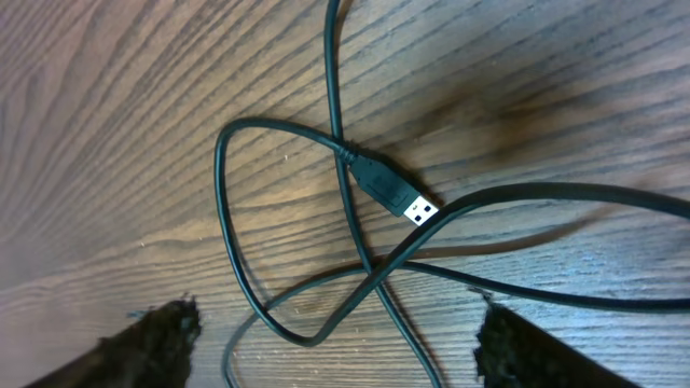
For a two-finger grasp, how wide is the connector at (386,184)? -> 1.6 cm wide.
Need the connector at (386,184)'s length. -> It's about 3.8 cm long.
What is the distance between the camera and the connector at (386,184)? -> 14.0 cm from the camera.
